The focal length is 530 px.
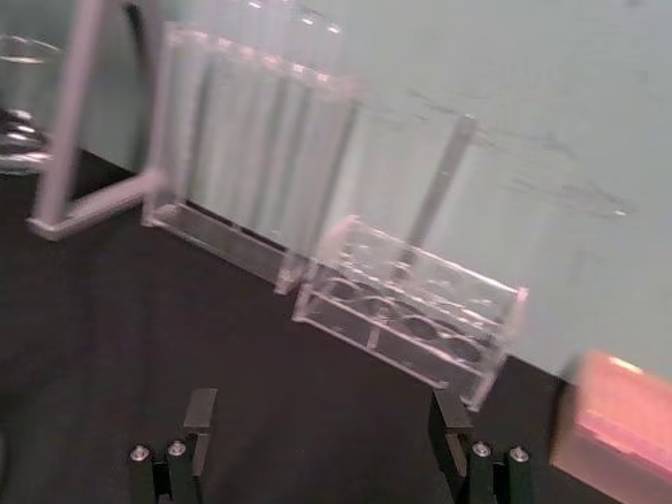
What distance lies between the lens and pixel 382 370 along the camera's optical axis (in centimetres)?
41.0

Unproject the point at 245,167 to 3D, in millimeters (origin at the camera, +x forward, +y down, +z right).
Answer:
(506, -82, -88)

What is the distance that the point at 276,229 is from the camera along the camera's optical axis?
0.52m

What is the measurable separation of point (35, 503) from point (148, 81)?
36.2 cm

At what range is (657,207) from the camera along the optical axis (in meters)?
0.39

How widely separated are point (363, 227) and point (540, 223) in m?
0.15

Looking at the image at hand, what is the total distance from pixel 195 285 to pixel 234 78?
0.19m

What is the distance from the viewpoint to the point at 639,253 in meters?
0.40

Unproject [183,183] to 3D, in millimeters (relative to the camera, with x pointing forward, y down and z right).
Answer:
(508, -67, -149)

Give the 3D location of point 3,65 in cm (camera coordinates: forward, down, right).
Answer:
(44.6, -16.7, -29.7)

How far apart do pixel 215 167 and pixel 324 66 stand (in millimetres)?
166

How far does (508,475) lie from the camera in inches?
5.43

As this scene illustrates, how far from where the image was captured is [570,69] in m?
0.37

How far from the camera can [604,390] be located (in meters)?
0.38

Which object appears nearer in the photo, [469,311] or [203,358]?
[203,358]

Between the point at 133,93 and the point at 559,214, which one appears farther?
the point at 133,93

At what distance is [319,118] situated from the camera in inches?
17.72

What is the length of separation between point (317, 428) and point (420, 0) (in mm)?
316

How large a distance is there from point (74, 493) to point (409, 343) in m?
0.26

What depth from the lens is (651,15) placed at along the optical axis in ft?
1.13
